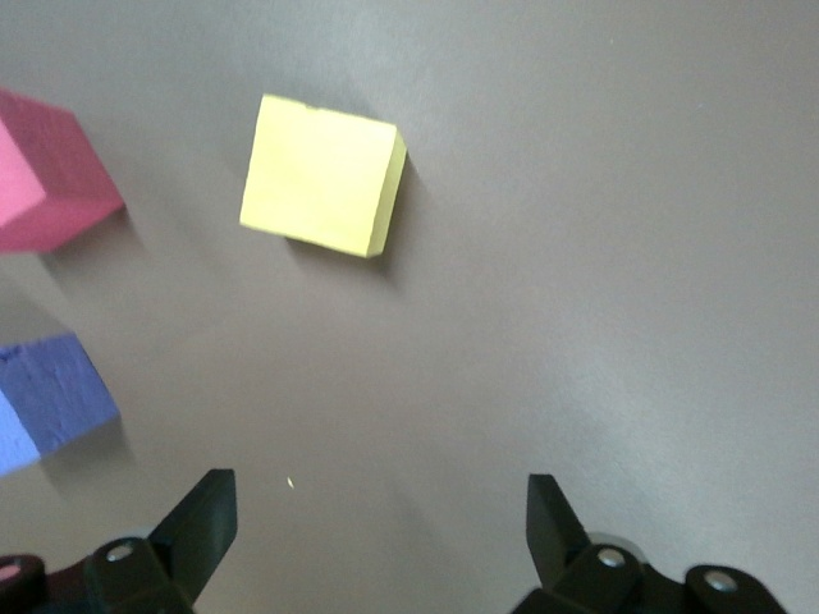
> A bar sliding in from the right side of the image would reach which one last, the yellow block located at (325,169) or the blue block located at (58,397)? Return JSON.
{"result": "the blue block"}
> Would the NumPy slice img[:, :img.shape[1] // 2] include the blue block located at (58,397)? Return JSON.
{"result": "yes"}
> Counting sideways only, which of the red block located at (58,191) or the yellow block located at (325,169) sits farther from the right side of the frame? Return JSON.
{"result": "the red block"}
> If the image is read out row by row starting from the top, is the blue block located at (58,397) reached after the red block located at (58,191)? Return JSON.
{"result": "yes"}
